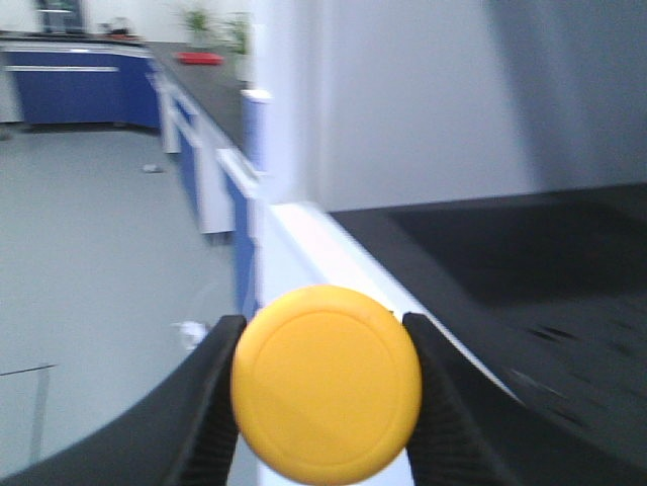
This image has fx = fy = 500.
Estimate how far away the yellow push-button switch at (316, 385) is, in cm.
10.0
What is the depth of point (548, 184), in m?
0.95
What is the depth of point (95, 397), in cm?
160.1
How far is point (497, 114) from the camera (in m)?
0.85
